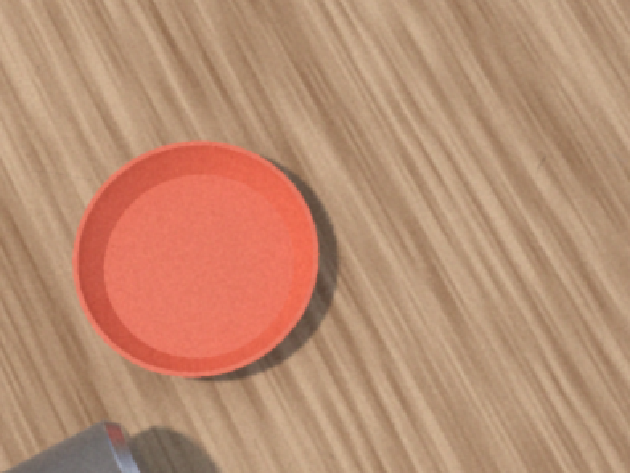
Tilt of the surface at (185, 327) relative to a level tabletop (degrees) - 0°
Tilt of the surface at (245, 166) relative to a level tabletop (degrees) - 56°
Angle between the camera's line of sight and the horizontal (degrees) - 73°
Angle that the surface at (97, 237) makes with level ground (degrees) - 53°
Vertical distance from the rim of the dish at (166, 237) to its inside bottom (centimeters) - 1 centimetre
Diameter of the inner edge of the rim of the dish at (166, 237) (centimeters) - 9 centimetres
